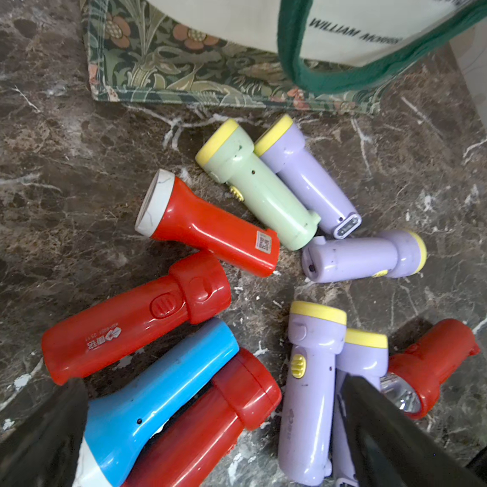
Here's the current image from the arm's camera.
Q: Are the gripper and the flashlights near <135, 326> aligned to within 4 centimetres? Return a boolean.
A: False
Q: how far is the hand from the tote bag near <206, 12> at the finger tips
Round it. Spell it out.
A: Nineteen centimetres.
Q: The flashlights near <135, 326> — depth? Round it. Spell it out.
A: Eighteen centimetres.
